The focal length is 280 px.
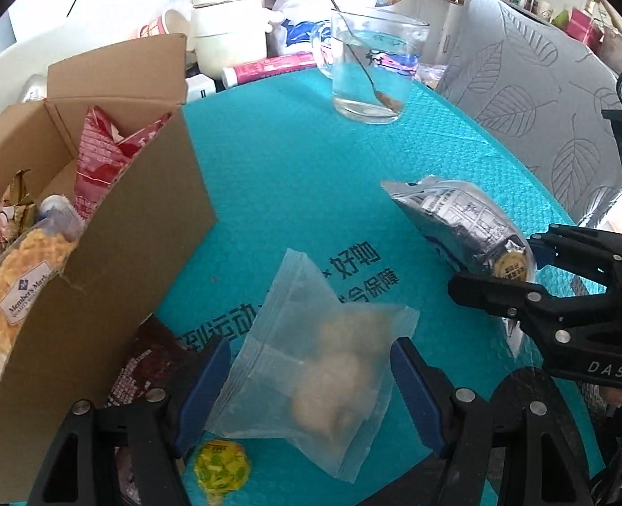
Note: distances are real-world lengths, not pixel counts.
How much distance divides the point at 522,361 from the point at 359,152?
0.656 ft

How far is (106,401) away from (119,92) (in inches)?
7.06

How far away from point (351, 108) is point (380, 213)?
122 millimetres

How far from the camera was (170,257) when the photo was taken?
5.49 inches

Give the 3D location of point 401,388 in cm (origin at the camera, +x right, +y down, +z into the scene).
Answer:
(3.7, 5.4, 9.7)

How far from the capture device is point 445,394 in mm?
73

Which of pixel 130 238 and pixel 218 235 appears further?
pixel 218 235

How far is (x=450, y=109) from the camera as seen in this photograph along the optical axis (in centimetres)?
27.2

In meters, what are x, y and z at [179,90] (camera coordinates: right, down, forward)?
(-0.061, -0.077, 0.103)

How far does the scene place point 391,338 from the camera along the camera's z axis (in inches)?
5.40

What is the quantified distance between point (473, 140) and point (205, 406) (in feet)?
1.052

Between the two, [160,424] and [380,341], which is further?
[380,341]

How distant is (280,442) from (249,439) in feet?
0.051

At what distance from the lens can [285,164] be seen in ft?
0.676

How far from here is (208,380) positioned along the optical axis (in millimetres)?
85

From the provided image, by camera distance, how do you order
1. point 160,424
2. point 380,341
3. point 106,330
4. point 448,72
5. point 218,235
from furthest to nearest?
point 448,72 → point 218,235 → point 380,341 → point 106,330 → point 160,424

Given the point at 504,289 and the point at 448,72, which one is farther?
the point at 448,72

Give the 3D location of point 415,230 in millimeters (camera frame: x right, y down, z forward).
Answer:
(71, -15, 177)

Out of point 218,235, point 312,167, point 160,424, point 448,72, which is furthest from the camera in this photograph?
point 448,72

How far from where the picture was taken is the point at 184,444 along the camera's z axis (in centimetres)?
5.9

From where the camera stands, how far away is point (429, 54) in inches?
57.56

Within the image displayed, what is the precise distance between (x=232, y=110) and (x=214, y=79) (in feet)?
0.356

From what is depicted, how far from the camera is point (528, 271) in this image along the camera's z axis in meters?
0.115
